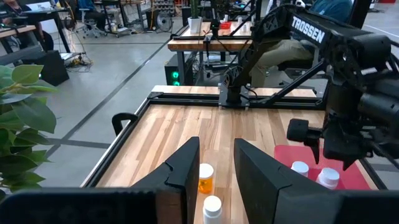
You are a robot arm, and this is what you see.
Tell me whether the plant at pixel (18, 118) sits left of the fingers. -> yep
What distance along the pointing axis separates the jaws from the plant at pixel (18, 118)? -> roughly 56 mm
